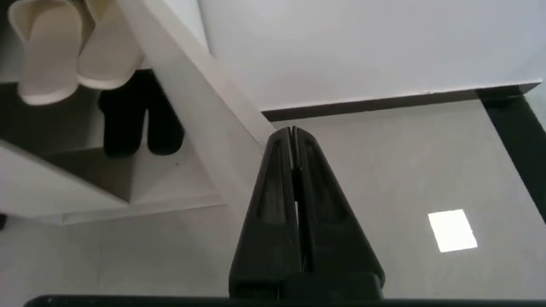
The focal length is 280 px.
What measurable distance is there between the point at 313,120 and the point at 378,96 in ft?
0.817

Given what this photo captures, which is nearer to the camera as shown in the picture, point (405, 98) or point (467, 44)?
point (467, 44)

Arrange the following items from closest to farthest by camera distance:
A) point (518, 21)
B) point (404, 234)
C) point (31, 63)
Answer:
point (31, 63)
point (518, 21)
point (404, 234)

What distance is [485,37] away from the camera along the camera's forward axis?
0.777 meters

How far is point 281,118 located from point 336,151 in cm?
23.8

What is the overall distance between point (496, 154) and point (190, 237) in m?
1.114

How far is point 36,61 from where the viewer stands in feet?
1.306

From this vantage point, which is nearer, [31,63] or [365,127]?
[31,63]

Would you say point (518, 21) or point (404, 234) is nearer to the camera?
point (518, 21)

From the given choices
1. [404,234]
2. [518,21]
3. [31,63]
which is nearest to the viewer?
[31,63]

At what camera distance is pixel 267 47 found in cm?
74.8

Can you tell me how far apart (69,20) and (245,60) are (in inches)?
17.31

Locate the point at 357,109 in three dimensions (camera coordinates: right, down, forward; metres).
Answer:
(0.324, -0.164, 1.050)

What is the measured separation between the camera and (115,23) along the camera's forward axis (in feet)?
1.384

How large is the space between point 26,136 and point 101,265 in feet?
1.638

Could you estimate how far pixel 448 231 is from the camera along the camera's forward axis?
0.919m

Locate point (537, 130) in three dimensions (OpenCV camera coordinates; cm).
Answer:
(97.0, -8.1, 101.0)

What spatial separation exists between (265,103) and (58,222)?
0.828 meters

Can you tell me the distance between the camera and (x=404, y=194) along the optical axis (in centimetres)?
96.2

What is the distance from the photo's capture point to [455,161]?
3.233ft

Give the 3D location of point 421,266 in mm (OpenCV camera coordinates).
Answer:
(483, 369, 896)

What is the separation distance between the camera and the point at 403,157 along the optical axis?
0.999 m

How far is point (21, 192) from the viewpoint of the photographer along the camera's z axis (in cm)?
60.6
